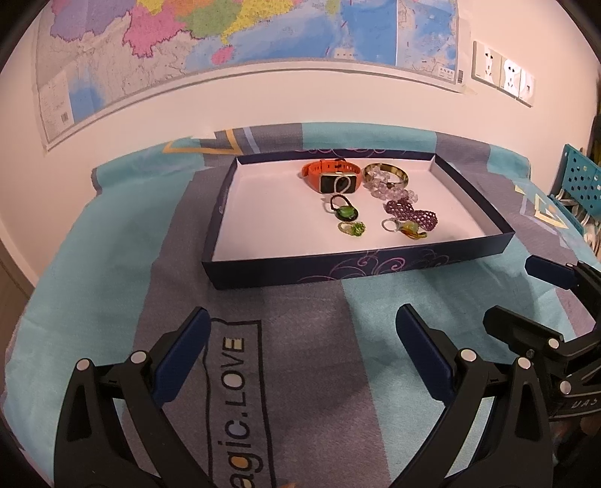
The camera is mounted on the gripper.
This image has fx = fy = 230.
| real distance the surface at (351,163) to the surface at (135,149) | 38.9 centimeters |
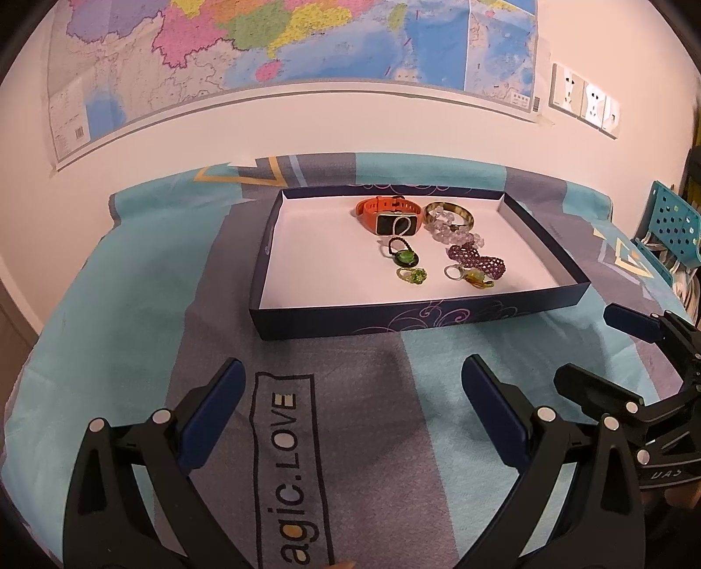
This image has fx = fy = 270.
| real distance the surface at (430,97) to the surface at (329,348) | 35.8 centimeters |
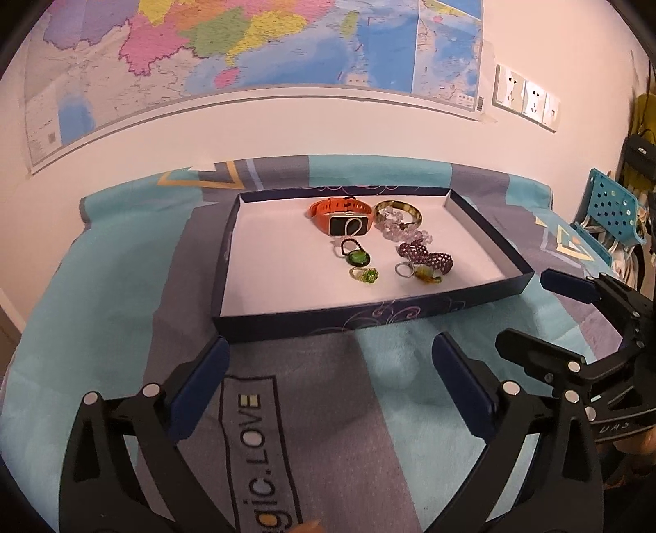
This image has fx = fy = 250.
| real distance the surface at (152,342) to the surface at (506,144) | 63.5 centimeters |
